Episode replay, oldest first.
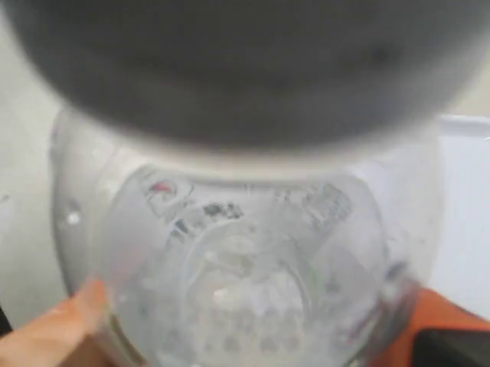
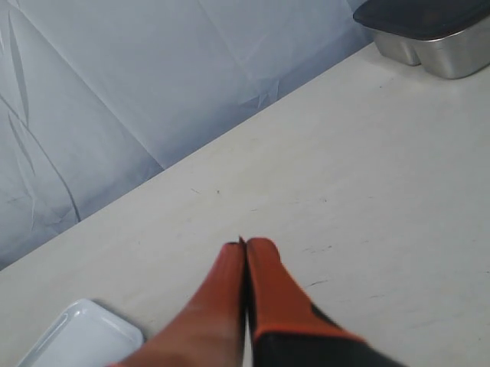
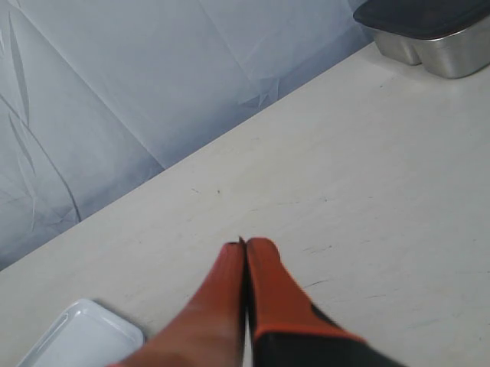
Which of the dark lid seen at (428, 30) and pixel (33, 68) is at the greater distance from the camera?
pixel (33, 68)
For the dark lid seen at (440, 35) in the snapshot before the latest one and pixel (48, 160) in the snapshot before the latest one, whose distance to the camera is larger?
pixel (48, 160) in the snapshot before the latest one
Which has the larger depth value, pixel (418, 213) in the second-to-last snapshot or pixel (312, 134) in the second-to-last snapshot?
pixel (312, 134) in the second-to-last snapshot
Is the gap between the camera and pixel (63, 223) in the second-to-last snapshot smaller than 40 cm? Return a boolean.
false
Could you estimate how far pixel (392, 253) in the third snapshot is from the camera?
about 32.0 cm
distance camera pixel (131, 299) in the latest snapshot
about 46.4 cm
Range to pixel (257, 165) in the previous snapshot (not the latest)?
about 55.1 cm
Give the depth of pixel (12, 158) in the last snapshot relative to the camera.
about 71.5 cm
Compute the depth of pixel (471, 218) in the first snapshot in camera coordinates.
about 33.4 cm
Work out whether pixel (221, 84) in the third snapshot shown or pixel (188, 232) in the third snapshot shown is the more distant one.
pixel (221, 84) in the third snapshot shown
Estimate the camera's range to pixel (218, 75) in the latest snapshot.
about 70.6 cm
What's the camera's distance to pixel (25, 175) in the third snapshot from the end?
about 38.2 cm
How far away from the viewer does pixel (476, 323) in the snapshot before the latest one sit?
about 24.7 cm
